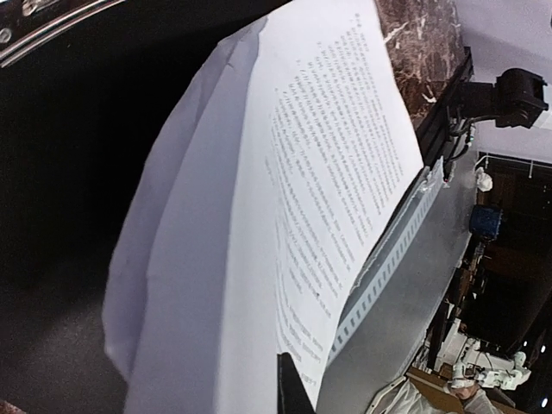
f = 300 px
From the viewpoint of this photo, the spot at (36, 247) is 9.0 cm away.
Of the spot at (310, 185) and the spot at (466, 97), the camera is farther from the spot at (466, 97).
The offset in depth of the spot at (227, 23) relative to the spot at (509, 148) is -44.7 cm.
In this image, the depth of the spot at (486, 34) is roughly 44.0 cm.
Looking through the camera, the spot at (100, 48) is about 9.1 cm away.
